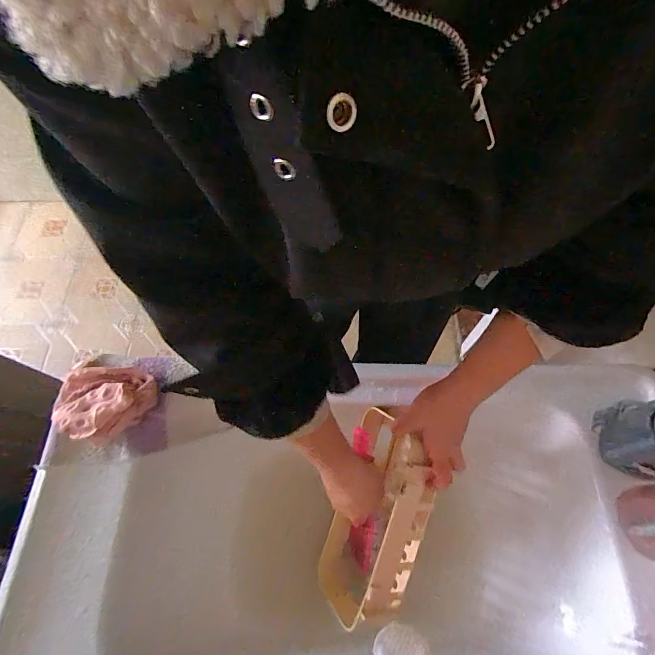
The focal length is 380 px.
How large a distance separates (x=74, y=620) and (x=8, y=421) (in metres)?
0.715

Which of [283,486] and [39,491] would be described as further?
[283,486]

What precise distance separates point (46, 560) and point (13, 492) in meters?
0.664

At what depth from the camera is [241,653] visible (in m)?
0.470

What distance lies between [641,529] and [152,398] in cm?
58.8

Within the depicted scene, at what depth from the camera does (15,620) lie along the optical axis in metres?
0.382

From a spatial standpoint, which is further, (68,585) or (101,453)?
(101,453)

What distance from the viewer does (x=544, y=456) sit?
0.494 metres

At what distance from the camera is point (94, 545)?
1.413 ft

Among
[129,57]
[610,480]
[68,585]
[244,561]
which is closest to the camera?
[129,57]

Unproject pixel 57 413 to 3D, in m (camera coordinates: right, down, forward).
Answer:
(-0.323, 0.103, 0.451)

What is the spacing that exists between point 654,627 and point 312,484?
16.53 inches

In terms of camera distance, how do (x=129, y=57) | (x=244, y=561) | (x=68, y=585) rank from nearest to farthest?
(x=129, y=57), (x=68, y=585), (x=244, y=561)

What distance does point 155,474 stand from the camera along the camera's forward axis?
492 millimetres

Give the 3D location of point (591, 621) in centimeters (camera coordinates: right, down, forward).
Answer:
(28.7, 32.1, 41.0)

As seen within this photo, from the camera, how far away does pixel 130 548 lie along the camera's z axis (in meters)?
0.452

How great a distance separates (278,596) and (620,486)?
1.496 feet

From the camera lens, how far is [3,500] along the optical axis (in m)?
0.868

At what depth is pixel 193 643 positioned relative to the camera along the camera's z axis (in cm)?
45.5

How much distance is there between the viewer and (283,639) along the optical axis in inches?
19.28

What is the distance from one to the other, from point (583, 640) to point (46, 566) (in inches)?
23.12

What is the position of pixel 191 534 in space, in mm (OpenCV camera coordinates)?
(-182, 276, 503)

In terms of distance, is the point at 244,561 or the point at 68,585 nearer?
the point at 68,585
